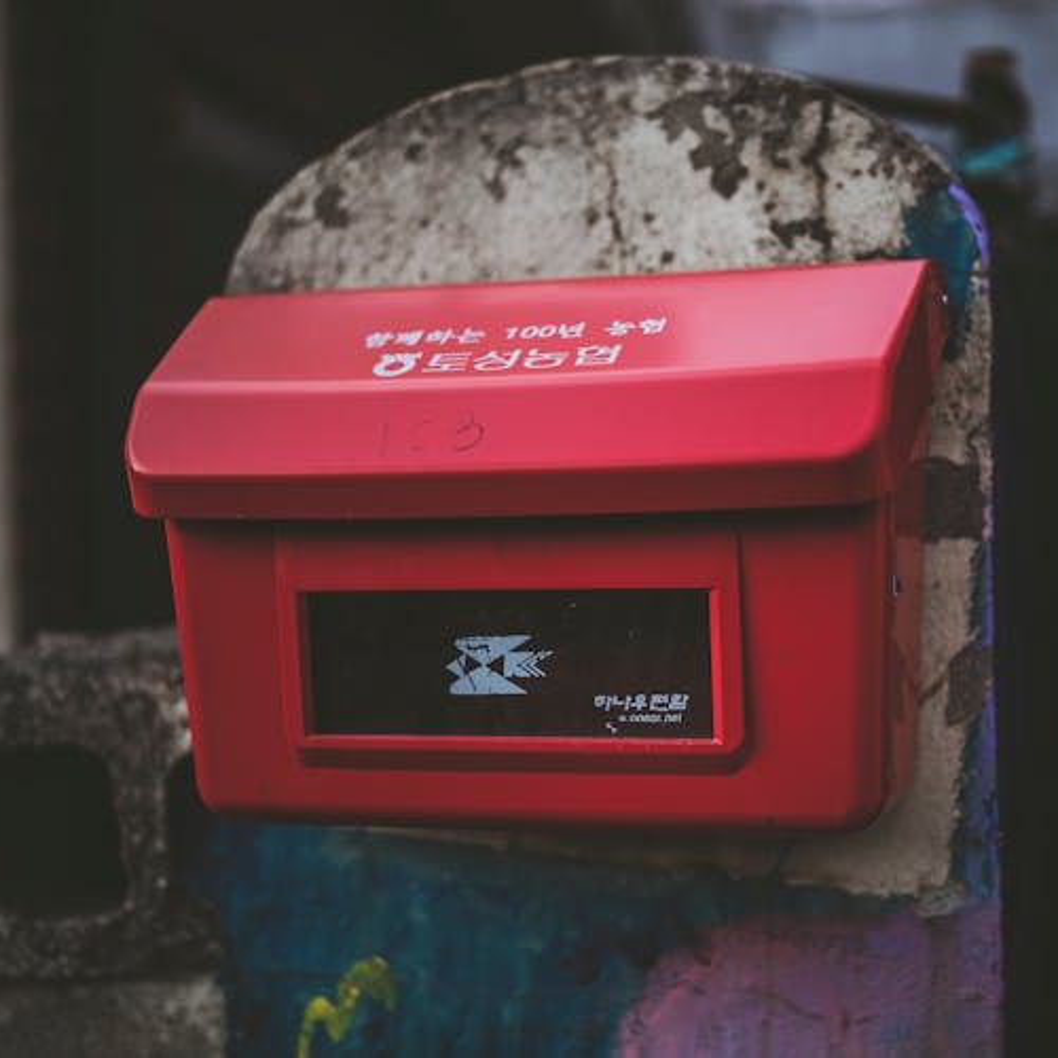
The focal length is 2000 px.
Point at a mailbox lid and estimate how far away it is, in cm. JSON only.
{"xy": [546, 394], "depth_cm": 92.4}
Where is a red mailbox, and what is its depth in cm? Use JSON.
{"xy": [553, 549], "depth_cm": 93.1}
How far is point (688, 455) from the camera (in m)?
0.89
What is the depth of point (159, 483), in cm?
95.0
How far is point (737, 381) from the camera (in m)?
0.91
